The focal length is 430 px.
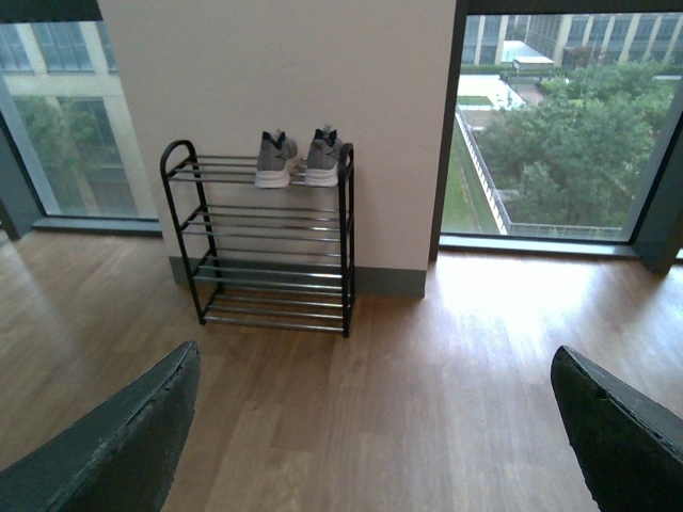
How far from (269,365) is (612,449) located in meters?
1.151

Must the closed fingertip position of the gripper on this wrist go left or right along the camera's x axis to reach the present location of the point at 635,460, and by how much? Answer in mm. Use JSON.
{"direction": "right", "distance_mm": 45}

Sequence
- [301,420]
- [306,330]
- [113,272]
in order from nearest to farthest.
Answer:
[301,420]
[306,330]
[113,272]

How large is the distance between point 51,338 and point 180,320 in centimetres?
40.2

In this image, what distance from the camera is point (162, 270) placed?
1.639 metres

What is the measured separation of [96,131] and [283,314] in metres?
1.089

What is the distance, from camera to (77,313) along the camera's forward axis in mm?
1445

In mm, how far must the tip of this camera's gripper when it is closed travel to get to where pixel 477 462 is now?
965

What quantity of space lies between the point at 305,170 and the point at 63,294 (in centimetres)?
109.3

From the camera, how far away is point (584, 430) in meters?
0.088

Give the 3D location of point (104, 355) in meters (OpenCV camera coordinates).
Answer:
(-0.718, 0.286, 1.273)

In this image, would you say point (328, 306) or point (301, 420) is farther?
point (328, 306)

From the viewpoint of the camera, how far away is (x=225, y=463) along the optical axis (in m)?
0.935

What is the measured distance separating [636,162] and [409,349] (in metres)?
1.036

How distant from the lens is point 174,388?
0.084 m

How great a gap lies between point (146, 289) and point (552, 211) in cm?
152.7

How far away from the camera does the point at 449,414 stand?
1.027 metres

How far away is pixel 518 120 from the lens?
142.7 cm

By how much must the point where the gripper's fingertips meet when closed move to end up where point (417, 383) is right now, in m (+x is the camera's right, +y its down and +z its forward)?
(0.190, 0.296, 1.006)

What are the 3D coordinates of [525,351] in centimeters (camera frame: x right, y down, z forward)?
(51.9, 25.6, 119.7)

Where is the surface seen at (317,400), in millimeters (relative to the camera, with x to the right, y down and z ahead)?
(-61, 351, 1070)

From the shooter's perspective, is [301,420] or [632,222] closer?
[301,420]

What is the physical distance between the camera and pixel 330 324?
130.4cm

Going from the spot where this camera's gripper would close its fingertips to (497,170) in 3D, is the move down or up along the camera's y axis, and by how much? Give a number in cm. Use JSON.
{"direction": "up", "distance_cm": 35.1}

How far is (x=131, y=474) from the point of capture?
0.072 meters

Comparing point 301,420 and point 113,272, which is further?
point 113,272

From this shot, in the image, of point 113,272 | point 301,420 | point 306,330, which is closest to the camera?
point 301,420
